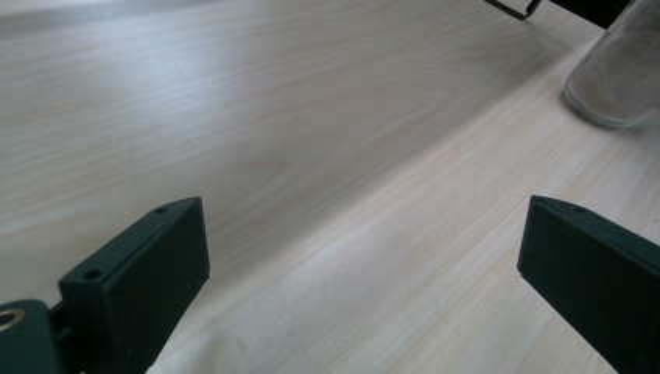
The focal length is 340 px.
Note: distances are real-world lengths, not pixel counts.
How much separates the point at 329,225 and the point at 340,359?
0.05m

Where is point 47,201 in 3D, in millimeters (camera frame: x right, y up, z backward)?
(-113, -6, -134)

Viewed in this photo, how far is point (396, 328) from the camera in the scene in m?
0.13

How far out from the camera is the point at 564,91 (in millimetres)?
241

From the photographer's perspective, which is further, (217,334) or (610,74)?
(610,74)

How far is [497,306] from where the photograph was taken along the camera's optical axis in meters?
0.14

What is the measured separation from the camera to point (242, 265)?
0.13 meters

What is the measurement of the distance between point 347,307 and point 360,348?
0.01m

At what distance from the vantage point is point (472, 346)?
127 millimetres

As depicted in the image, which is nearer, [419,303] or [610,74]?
[419,303]

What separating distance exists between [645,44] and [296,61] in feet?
0.67

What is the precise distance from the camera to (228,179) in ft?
0.51

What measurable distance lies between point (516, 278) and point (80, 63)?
0.804ft

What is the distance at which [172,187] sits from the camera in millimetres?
148

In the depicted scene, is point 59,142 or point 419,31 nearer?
point 59,142

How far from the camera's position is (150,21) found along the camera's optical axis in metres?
0.21

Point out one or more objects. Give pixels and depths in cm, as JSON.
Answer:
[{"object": "jar", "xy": [618, 70], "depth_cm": 20.5}]

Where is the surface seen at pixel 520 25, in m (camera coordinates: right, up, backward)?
(0.178, 0.151, -0.314)
